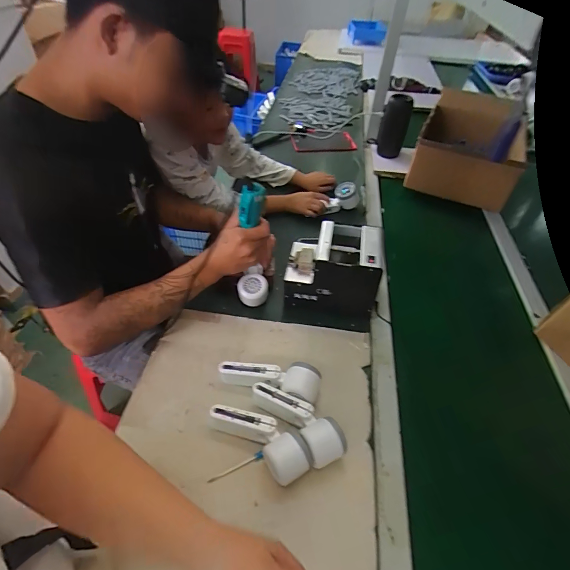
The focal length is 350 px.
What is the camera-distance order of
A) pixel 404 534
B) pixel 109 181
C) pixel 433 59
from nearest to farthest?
pixel 404 534 → pixel 109 181 → pixel 433 59

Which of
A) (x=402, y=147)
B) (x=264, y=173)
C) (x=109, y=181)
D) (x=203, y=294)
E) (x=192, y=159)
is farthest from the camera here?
(x=402, y=147)

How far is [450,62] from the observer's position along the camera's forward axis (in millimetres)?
2093

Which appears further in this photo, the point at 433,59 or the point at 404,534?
the point at 433,59

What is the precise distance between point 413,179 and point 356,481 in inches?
32.89

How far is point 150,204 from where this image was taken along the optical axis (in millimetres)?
779

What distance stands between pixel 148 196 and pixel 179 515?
2.100 ft

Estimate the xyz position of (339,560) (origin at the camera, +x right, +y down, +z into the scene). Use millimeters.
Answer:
(70, 353, 449)

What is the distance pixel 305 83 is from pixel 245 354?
1498mm

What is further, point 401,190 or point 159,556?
point 401,190

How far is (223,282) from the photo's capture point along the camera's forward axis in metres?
0.755

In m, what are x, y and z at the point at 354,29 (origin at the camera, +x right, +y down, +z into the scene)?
(0.423, -1.556, 2.136)

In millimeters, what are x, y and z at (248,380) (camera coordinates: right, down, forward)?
(-63, 165, 609)

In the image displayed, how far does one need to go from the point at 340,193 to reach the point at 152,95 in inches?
21.44

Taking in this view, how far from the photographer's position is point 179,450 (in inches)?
20.93

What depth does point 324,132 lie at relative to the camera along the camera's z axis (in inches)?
52.77

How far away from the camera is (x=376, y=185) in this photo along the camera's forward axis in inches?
43.31

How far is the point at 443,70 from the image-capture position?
2.171 meters

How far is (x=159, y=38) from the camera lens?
479mm

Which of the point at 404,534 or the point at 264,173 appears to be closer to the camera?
the point at 404,534

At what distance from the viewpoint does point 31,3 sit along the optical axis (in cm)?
186.9

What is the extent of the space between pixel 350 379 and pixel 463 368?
294 mm

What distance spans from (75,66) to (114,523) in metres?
0.597
